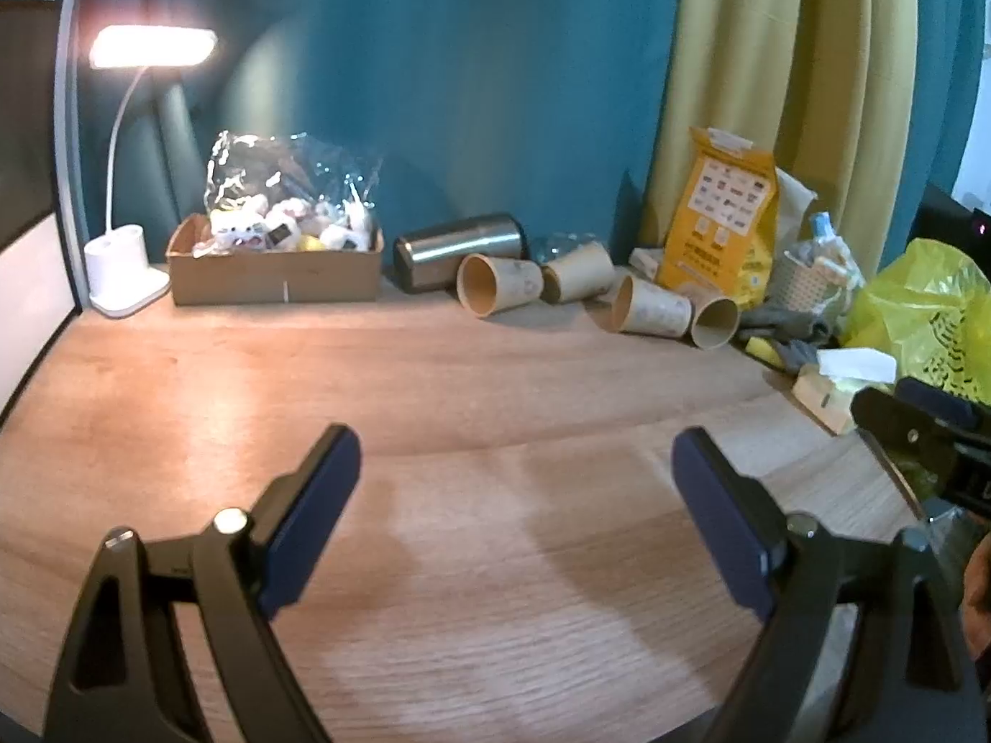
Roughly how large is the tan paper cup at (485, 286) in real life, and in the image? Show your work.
Physical size ≈ 10.1 cm
Opposite edges: (456, 283), (541, 293)
Size in pixels = √((541 - 456)² + (293 - 283)²) = 86 px
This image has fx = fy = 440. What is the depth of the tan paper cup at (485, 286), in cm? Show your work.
Depth = focal length × physical size / size in pixels = 440 × 10.1 / 86 = 51.7 cm
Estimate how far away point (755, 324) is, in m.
0.519
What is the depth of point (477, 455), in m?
0.323
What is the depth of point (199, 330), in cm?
37.5
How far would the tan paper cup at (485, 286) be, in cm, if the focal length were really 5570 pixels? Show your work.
Depth = focal length × physical size / size in pixels = 5570 × 10.1 / 86 = 654.2 cm
